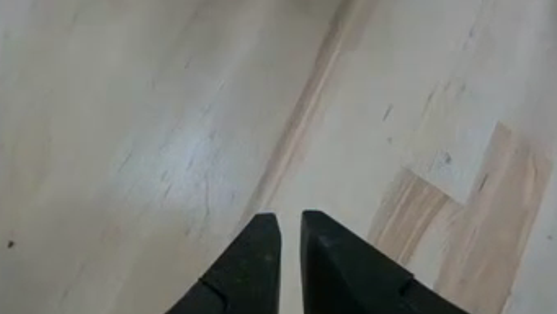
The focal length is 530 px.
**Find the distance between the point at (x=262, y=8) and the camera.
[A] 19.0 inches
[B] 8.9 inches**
B

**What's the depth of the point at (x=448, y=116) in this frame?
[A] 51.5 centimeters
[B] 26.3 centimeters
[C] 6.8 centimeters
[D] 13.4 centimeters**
B

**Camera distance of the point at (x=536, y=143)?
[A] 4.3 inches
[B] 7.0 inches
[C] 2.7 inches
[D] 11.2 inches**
D

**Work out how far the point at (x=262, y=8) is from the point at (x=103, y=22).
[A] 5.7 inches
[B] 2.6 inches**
B

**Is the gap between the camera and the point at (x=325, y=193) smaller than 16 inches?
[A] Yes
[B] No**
A

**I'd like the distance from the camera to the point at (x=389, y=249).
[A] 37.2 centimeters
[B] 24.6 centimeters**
B

